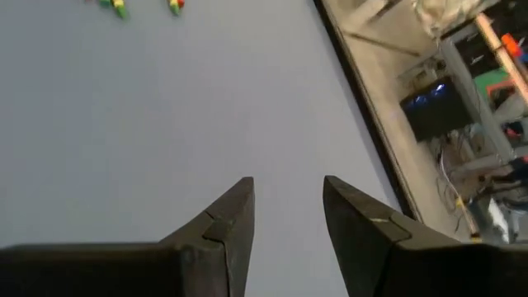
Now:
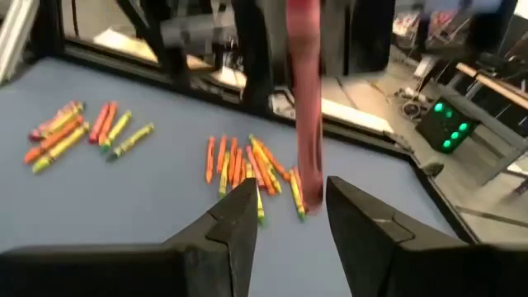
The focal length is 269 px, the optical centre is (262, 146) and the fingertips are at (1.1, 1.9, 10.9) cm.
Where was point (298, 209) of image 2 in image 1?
[170, 2]
